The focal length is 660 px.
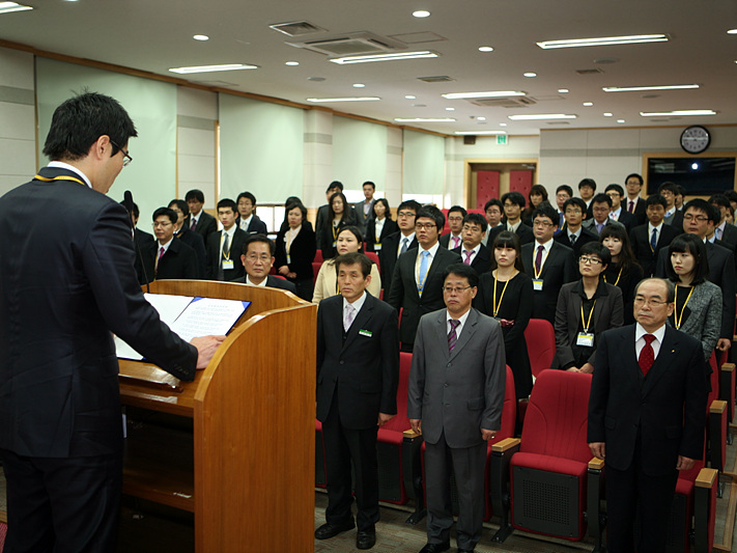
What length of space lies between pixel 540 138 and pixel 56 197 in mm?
18354

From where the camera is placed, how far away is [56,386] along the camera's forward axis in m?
1.61

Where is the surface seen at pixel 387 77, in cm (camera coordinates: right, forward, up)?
(29, 1016, 307)

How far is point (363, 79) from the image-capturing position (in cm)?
1037

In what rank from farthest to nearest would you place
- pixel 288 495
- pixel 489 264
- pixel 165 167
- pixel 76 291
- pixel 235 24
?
pixel 165 167, pixel 235 24, pixel 489 264, pixel 288 495, pixel 76 291

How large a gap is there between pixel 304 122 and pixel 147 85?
4349mm

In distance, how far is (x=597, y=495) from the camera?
3.37 meters

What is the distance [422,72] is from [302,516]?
844 centimetres

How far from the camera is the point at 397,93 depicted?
39.2ft

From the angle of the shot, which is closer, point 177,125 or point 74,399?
point 74,399

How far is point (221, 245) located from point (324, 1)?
9.32ft

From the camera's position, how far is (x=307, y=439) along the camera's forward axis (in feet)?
7.29

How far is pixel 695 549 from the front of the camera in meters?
3.29

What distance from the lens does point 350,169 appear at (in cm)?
1588

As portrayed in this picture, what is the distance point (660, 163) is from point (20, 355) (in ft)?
59.3

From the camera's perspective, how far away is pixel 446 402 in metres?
3.41

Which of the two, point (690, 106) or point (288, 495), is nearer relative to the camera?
point (288, 495)

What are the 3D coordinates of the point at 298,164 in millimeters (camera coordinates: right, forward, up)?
(-1479, 13805, 2347)

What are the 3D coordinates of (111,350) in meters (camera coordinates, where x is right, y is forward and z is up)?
(-0.68, 1.73, -0.19)

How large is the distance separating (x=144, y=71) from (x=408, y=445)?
8210 mm

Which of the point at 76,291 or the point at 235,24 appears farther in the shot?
the point at 235,24

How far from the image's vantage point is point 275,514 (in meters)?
2.04

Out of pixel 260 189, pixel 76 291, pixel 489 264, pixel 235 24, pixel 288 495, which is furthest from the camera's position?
pixel 260 189
